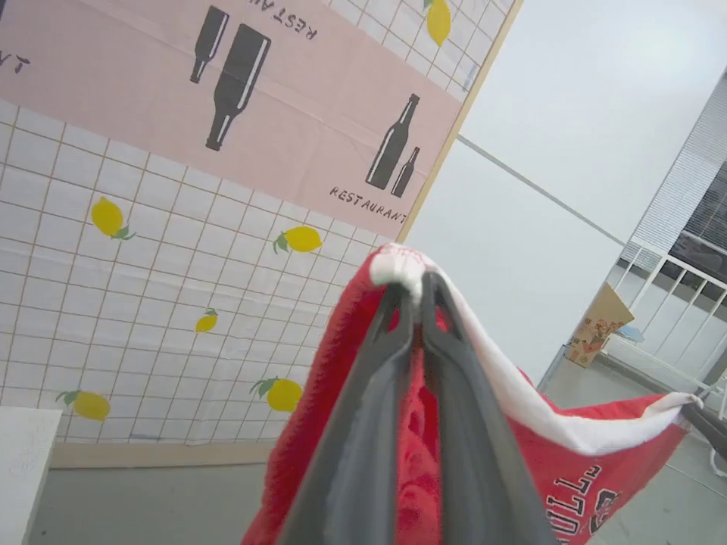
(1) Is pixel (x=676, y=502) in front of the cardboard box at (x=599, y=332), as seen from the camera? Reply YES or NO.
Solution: YES
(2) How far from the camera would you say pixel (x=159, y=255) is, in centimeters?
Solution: 61.6 centimeters
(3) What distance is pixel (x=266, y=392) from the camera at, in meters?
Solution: 0.820 meters
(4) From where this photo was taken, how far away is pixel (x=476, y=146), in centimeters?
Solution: 96.3 centimeters
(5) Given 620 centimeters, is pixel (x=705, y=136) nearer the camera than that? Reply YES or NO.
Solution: YES
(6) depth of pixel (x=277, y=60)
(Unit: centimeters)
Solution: 55.1 centimeters
